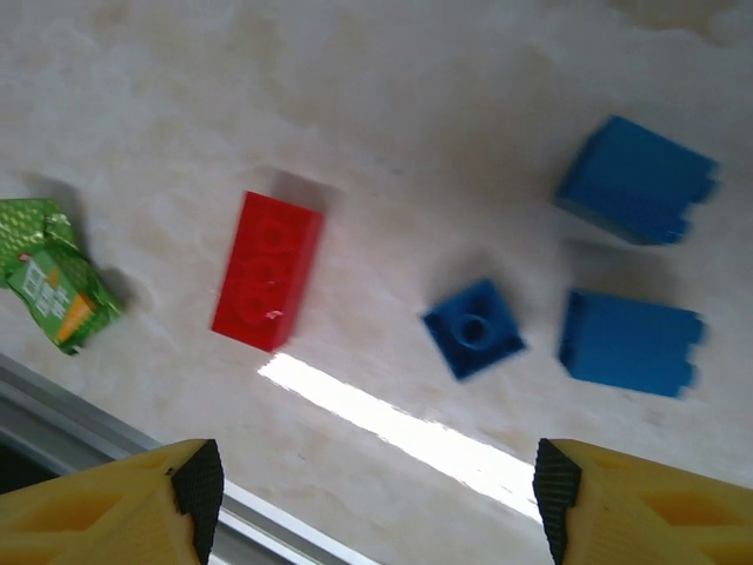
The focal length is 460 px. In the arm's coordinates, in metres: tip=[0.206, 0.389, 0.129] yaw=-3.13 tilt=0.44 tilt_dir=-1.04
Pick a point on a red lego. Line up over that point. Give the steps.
Red lego: at (267, 271)
Where the gripper would land: (438, 348)
Offset right in the image ≈ -0.071 m
Offset up in the image ≈ 0.036 m
Image right, in the arm's axes = (cos(yaw), sin(yaw)) = (cos(-3.13), sin(-3.13)) = (-1.000, -0.012)
Image up, in the arm's axes = (-sin(yaw), cos(yaw)) = (0.012, -1.000)
Move = offset right · image right + offset up · image up = -0.071 · (-1.000, -0.012) + 0.036 · (0.012, -1.000) = (0.071, -0.035) m
New position = tip + move = (0.206, 0.389) + (0.071, -0.035) = (0.277, 0.354) m
Distance to move = √(0.071² + (-0.035)²) = 0.079 m
Lined up to begin with (within 0.02 m)? 0.079 ≥ 0.02, so no
